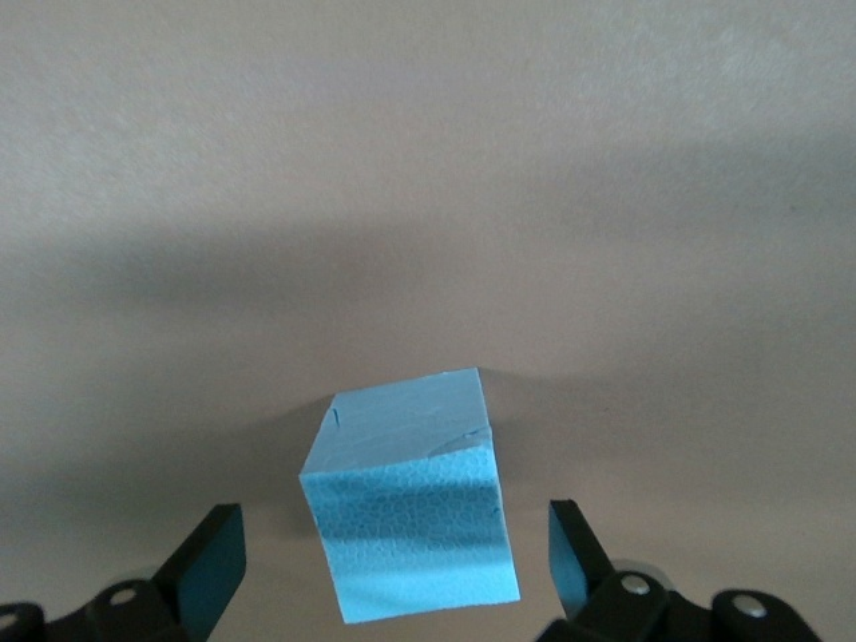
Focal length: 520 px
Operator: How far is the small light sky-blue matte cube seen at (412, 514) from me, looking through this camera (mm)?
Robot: The small light sky-blue matte cube seen at (412, 514) sits about 155 millimetres away.
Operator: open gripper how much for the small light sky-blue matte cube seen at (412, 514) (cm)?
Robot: Somewhere near 5.7 centimetres.
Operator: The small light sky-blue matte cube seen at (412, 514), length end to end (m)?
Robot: It measures roughly 0.080 metres.
